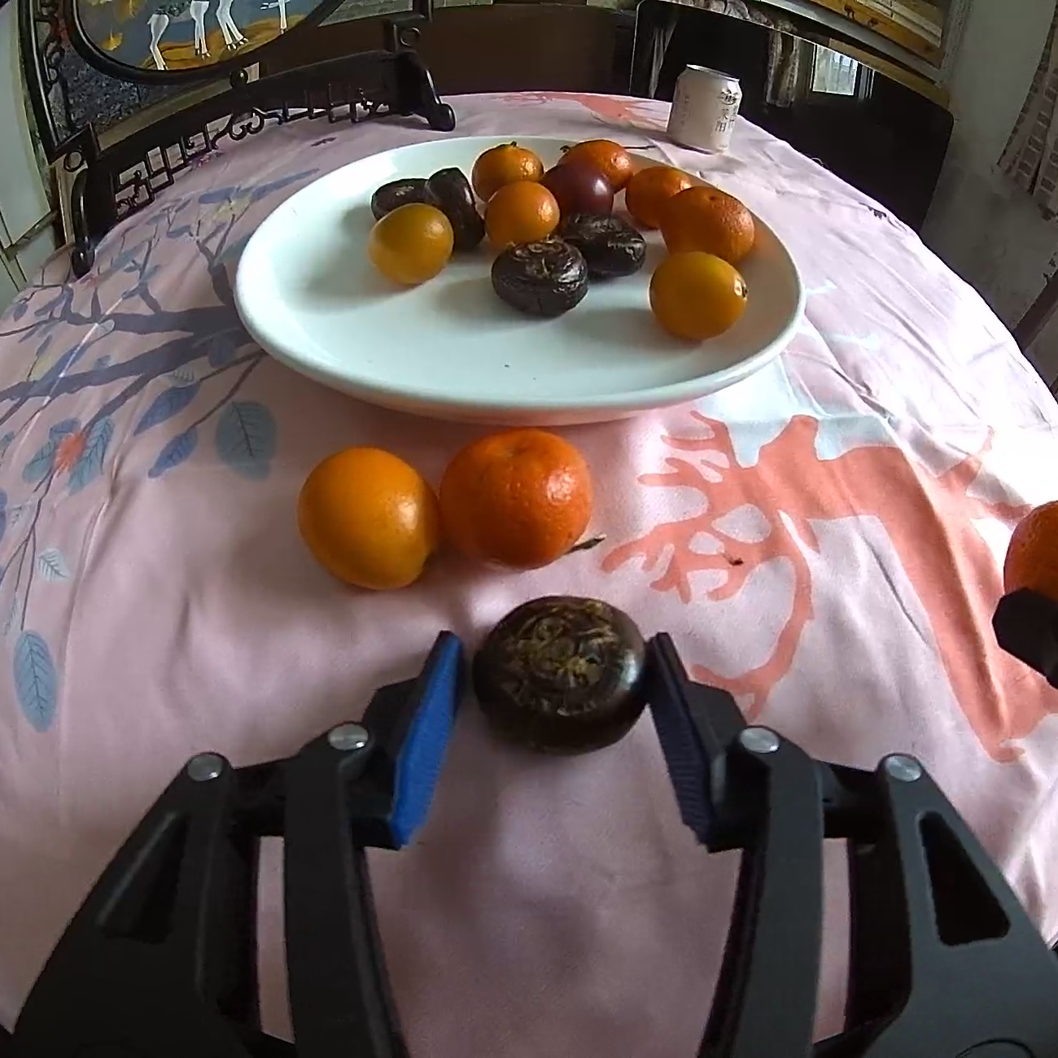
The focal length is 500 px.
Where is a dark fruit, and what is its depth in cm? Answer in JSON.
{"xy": [558, 684], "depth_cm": 10.3}
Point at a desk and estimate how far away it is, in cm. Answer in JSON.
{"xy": [797, 456], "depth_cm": 17.0}
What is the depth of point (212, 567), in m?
0.13
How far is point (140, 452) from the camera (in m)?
0.15
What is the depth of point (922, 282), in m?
0.27
